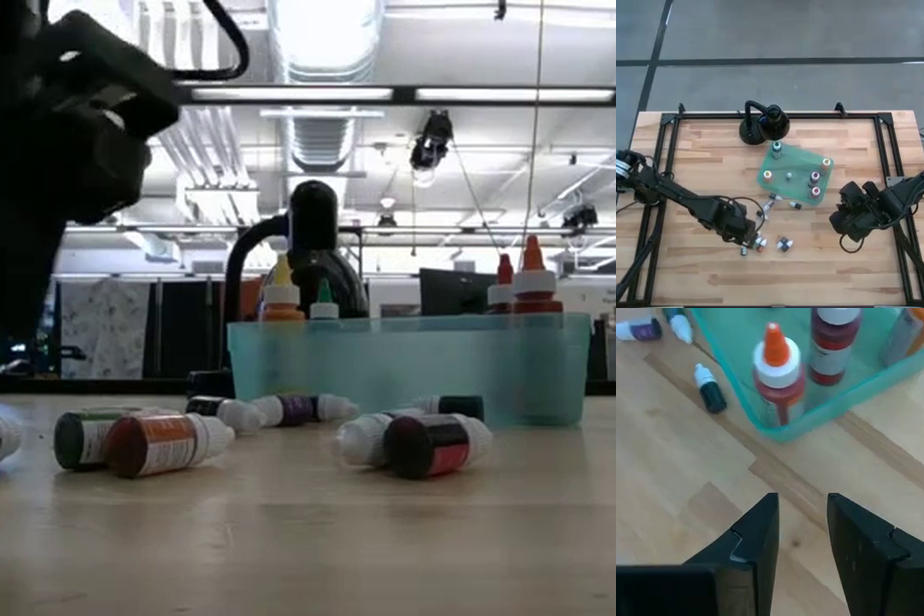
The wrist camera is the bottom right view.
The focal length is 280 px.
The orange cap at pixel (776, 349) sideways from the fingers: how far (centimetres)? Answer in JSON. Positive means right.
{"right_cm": -1.4}
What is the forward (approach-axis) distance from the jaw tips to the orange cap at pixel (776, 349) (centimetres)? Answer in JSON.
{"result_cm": 6.5}
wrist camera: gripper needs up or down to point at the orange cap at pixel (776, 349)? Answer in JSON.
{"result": "up"}
